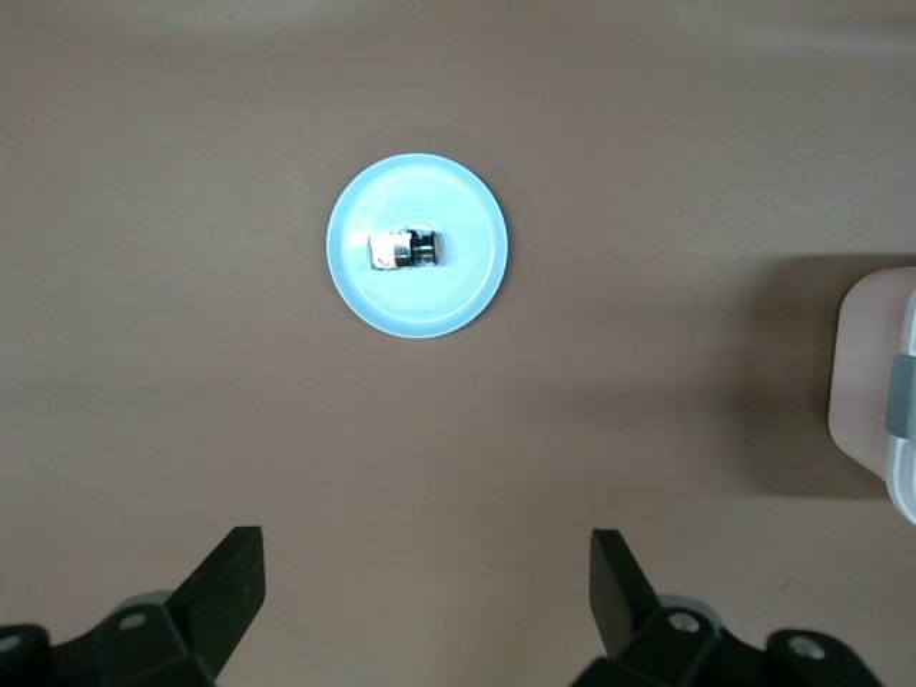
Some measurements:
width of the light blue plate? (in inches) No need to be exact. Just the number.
7
